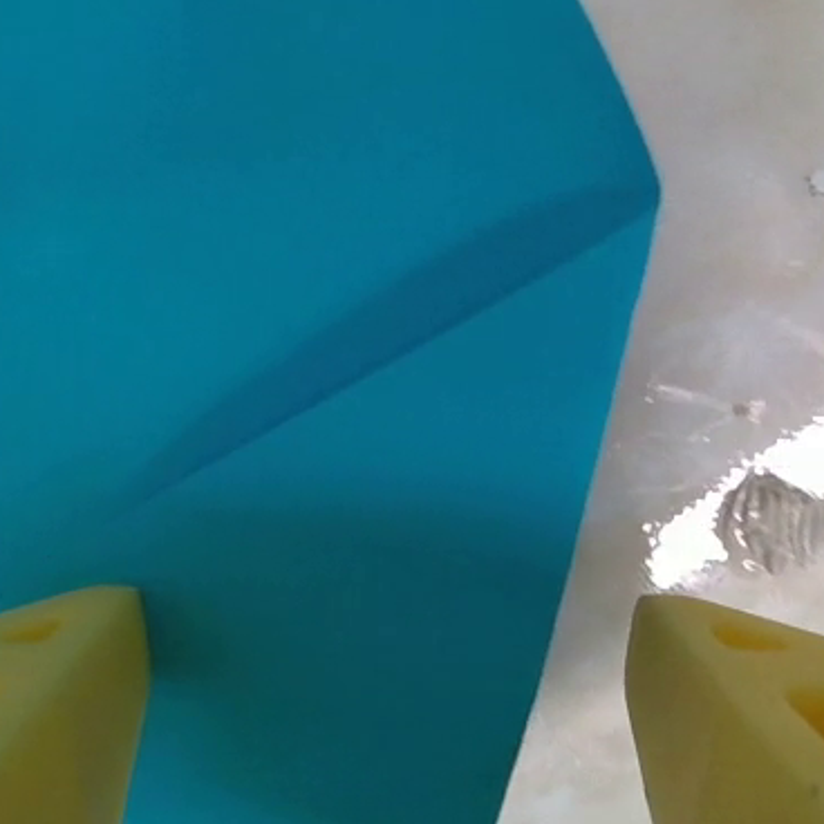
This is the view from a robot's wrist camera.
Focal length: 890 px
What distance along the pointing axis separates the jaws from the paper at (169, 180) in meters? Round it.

~0.04 m

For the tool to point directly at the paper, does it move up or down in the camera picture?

up

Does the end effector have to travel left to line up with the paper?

yep

